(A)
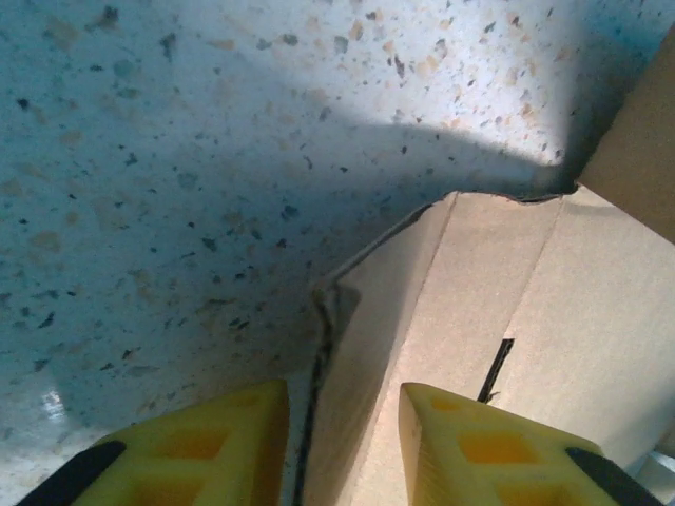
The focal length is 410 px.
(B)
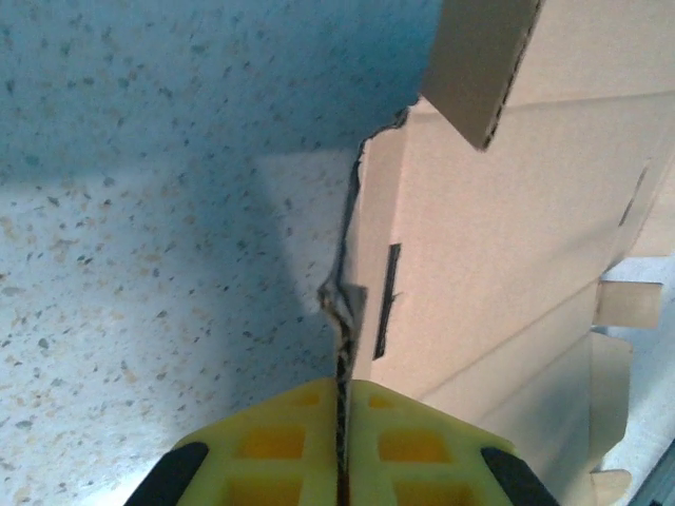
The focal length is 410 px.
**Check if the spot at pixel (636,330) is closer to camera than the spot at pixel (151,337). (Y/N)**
N

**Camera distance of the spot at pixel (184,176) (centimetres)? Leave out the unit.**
14.8

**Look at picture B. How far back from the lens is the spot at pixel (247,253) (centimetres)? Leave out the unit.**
16.7

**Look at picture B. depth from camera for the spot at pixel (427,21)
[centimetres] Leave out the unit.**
21.0

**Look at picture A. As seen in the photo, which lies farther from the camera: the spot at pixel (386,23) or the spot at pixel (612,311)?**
spot at pixel (612,311)

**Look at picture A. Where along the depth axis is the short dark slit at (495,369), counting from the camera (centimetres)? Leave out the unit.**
15.1

